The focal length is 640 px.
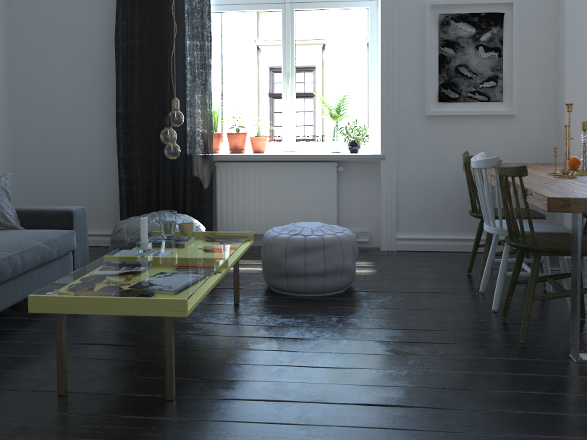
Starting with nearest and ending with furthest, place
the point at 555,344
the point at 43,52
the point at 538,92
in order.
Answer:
the point at 555,344 → the point at 538,92 → the point at 43,52

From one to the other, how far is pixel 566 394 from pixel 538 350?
47 centimetres

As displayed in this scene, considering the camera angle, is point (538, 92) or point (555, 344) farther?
point (538, 92)

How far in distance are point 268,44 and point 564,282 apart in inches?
127

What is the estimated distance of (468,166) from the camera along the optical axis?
4.01 metres

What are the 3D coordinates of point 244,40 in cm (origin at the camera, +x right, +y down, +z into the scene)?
(-44, -159, 550)

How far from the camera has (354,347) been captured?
300 centimetres

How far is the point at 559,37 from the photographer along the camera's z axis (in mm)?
4727

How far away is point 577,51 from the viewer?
457 cm

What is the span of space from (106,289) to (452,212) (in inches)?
236

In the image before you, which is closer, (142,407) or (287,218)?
(142,407)

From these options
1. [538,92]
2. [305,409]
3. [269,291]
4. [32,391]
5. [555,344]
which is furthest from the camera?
[538,92]

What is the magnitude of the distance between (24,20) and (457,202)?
12.7ft

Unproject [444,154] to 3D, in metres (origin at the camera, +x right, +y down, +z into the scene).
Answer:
(1.19, -0.51, 4.99)

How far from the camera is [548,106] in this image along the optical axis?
4.85 meters

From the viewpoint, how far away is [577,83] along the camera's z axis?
461 centimetres

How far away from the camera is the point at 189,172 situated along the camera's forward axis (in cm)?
511

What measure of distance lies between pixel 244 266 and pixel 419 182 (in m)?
1.55

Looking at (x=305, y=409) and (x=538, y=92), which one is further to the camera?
(x=538, y=92)

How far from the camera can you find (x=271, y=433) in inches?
86.7

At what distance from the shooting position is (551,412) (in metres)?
2.35

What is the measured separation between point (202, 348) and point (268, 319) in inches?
20.1

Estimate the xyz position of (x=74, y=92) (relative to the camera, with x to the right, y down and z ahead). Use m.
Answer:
(-1.83, -1.06, 5.23)
